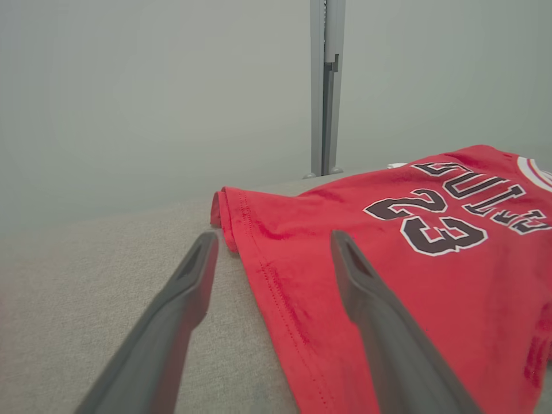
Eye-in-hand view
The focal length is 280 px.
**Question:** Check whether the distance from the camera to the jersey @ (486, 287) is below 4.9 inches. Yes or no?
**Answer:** no

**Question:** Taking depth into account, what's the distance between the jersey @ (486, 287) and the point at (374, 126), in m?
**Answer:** about 0.577 meters

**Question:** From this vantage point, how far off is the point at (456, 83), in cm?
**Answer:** about 67.9 centimeters

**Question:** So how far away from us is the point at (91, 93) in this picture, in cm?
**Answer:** about 49.9 centimeters

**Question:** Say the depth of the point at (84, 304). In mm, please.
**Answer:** about 216 millimeters

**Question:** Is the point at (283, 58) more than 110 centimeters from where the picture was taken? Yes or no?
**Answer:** no

